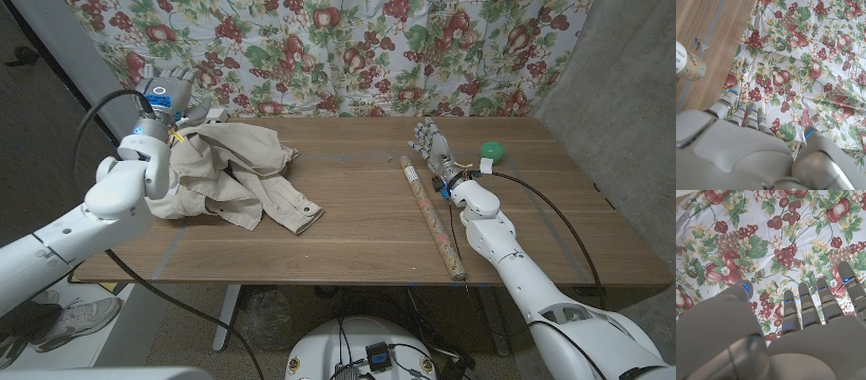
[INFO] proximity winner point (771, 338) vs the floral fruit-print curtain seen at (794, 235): the floral fruit-print curtain seen at (794, 235)
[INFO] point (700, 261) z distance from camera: 534mm
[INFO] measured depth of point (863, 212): 514mm
